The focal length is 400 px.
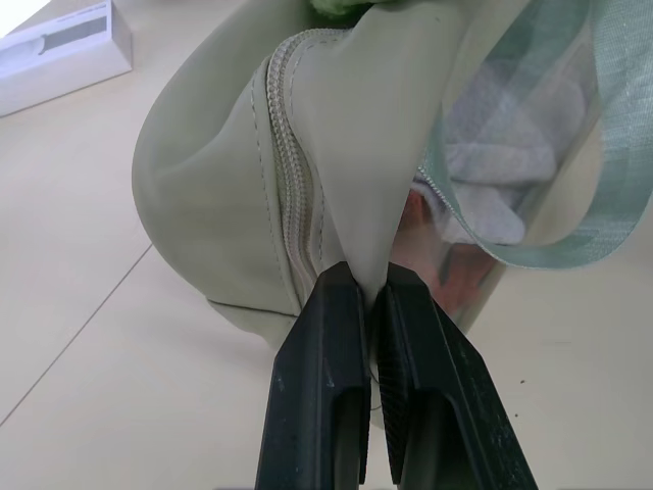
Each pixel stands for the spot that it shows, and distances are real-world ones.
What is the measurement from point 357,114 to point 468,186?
0.432 ft

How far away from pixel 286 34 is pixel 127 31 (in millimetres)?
397

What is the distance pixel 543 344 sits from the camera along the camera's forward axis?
0.607 ft

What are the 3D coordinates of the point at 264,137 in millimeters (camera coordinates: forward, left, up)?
(93, 14, 25)

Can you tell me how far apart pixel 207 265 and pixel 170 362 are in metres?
0.125

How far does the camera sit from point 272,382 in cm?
6.4

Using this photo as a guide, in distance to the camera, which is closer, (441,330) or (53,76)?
(441,330)

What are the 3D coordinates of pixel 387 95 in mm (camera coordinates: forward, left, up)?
(79, -12, 30)

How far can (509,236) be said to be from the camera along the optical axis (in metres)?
0.197

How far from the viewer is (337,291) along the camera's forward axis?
2.94 inches

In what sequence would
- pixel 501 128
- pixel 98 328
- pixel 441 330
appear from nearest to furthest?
pixel 441 330, pixel 501 128, pixel 98 328

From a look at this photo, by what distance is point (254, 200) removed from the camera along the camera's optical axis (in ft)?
0.337

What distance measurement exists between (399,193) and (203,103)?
6.1cm

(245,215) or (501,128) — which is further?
(501,128)

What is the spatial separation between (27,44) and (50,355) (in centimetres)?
32.3

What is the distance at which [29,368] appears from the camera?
0.247m

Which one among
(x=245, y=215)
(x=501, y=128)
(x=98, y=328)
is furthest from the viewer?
(x=98, y=328)

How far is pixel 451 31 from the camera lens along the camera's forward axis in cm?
9.0

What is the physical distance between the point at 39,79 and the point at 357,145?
16.98 inches

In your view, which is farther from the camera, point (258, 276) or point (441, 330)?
point (258, 276)

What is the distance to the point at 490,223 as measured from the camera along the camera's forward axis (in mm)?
195

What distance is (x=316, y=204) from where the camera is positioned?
0.097 meters

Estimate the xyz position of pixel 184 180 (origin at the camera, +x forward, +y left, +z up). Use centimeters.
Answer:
(10.5, 3.7, 1.8)
